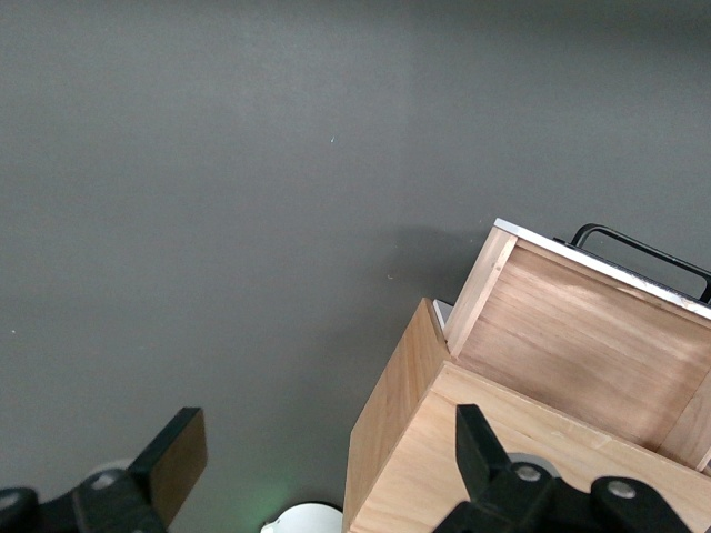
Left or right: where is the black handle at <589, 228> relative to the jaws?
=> I'm going with right.
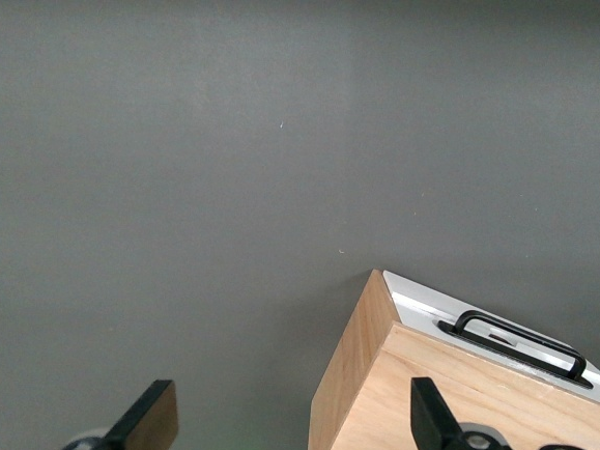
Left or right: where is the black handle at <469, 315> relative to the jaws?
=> I'm going with right.
